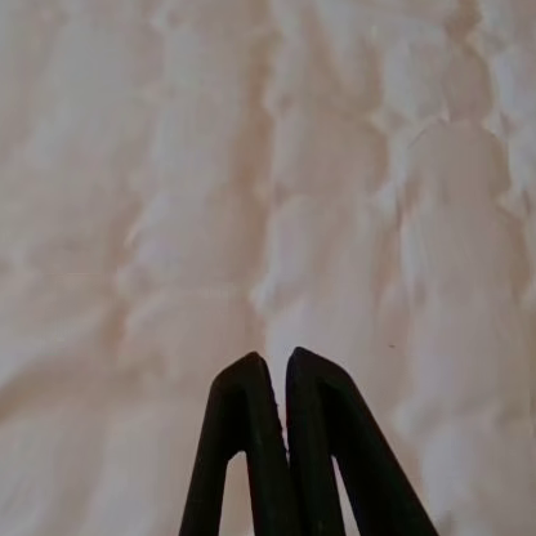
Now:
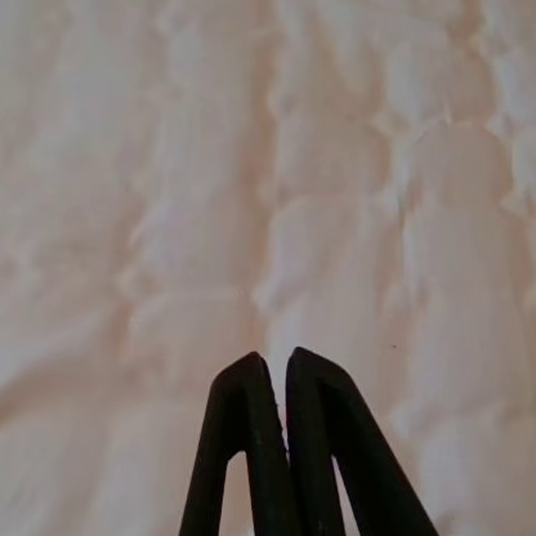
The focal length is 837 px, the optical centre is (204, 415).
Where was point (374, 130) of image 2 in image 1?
[371, 128]
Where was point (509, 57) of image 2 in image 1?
[507, 54]
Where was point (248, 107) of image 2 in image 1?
[244, 105]
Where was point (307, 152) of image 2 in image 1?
[304, 150]
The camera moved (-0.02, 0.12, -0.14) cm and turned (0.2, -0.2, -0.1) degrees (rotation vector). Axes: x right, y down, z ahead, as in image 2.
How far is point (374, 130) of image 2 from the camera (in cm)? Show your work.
Same point in image 1: (371, 128)
Lens distortion: small
Corrected for the turn = (371, 128) rotated by (-0.2, 0.2, 0.1) degrees = (374, 131)
Parallax in y = 131 - 130 = 1 px, too small to triangulate
Depth ~ 45.7 cm
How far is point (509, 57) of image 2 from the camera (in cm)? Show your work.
Same point in image 1: (507, 54)
Lens distortion: small
Corrected for the turn = (507, 54) rotated by (-0.2, 0.2, 0.1) degrees = (510, 58)
Parallax in x = 510 - 509 = 1 px, too small to triangulate
Depth ~ 49.2 cm
